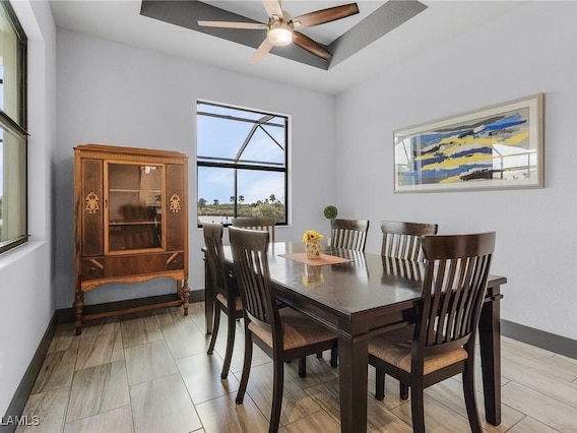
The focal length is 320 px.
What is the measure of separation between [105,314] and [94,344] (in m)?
0.39

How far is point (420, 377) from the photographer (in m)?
1.32

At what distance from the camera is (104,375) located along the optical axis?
2152 millimetres

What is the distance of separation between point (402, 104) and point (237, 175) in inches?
88.4

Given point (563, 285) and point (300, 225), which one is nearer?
point (563, 285)

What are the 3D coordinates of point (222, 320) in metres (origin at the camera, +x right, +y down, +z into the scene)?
(-0.66, 1.05, 3.22)

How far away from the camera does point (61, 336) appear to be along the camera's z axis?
9.19 feet

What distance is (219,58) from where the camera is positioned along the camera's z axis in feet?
12.0

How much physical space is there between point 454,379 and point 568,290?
1.22m

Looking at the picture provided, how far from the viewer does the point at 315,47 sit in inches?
108

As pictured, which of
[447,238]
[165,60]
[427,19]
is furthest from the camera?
[165,60]

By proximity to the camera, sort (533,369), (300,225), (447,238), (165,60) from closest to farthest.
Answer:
(447,238), (533,369), (165,60), (300,225)

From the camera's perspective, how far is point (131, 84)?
3411mm

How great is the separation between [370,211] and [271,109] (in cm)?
192

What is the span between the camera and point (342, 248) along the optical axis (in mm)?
2829

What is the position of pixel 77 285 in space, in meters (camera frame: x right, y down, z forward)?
(-1.87, 0.61, 2.85)

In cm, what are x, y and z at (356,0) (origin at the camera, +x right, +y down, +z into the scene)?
(65, -206, 301)

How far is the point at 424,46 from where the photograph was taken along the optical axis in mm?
3316

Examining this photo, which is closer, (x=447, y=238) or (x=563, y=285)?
(x=447, y=238)

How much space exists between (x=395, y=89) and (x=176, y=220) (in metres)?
2.97

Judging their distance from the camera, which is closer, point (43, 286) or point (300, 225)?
point (43, 286)

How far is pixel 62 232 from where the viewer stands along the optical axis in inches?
123

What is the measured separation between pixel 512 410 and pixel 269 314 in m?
1.50
